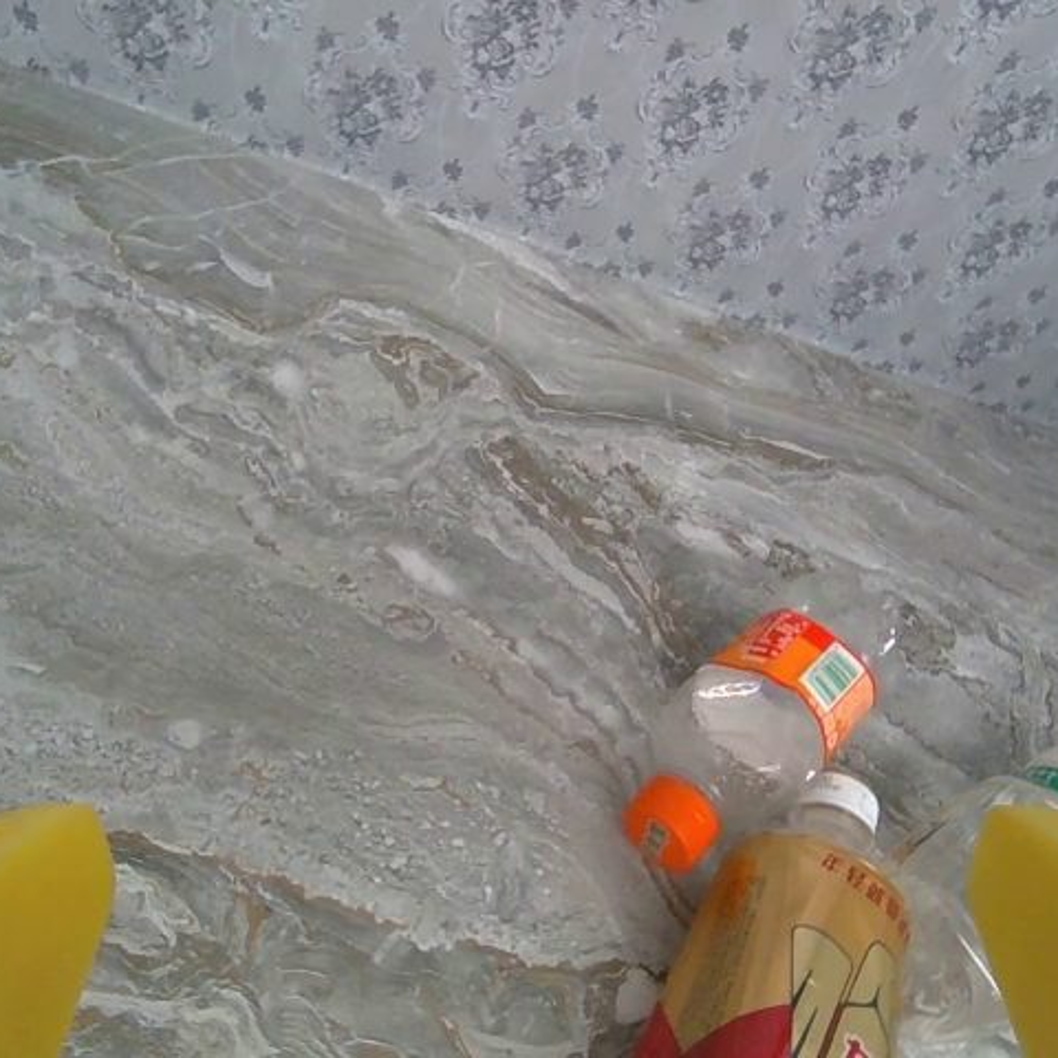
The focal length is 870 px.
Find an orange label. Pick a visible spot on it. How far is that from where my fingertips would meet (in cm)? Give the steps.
Where the fingertips would meet: pixel (538, 855), depth ~ 9.3 cm
Orange label: pixel (787, 649), depth ~ 34.2 cm
Ahead = object depth - fingertip depth = 34.2 - 9.3 = 24.9 cm
Right of the fingertips ~ 10.2 cm
Down from the fingertips ~ 1.2 cm
Straight-line distance = sqrt(ahead**2 + right**2 + down**2) = sqrt(24.9**2 + 10.2**2 + 1.2**2) = 26.9 cm
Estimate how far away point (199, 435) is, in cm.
35.5
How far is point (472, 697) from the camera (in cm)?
33.6
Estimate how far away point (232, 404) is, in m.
0.371
